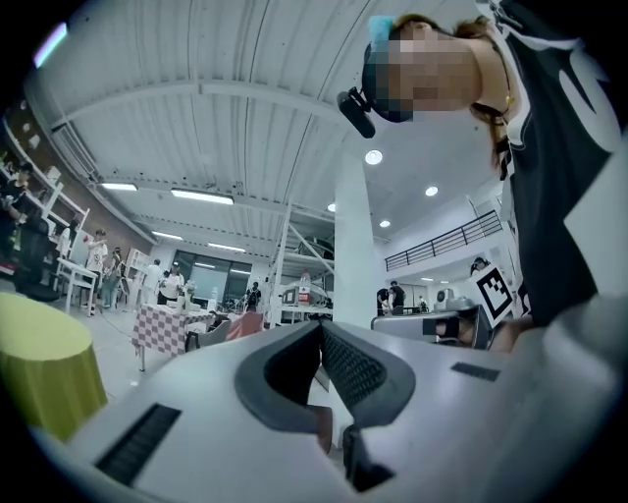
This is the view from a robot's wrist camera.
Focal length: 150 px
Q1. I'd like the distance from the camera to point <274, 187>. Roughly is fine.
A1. Point <274, 187> sits about 2.43 metres away.

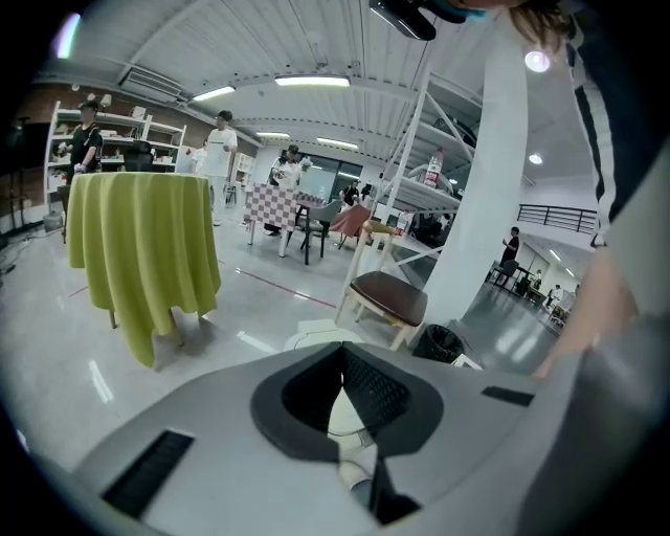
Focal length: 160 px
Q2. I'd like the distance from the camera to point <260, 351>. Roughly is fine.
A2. Point <260, 351> sits about 0.67 metres away.

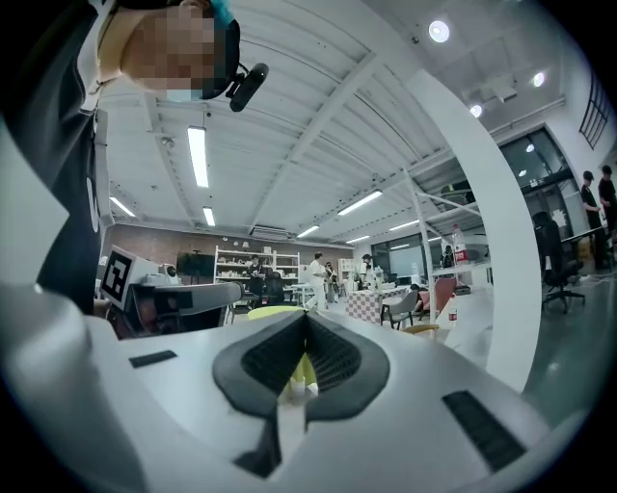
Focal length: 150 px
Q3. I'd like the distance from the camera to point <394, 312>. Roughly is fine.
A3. Point <394, 312> sits about 1.55 metres away.

